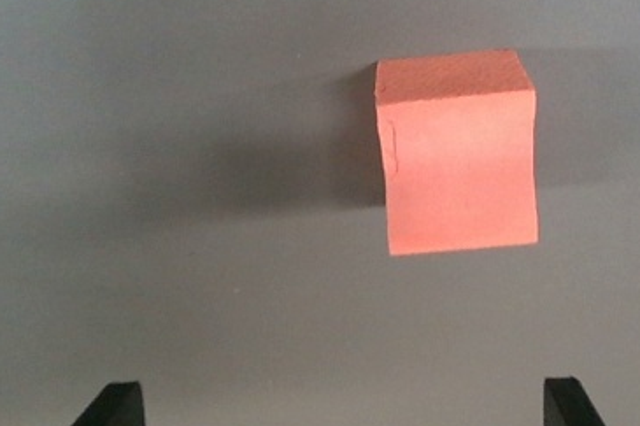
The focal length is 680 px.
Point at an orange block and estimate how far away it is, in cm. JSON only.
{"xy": [458, 156], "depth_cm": 25.9}
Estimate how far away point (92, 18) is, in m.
0.30
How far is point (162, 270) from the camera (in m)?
0.35
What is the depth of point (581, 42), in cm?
30.0
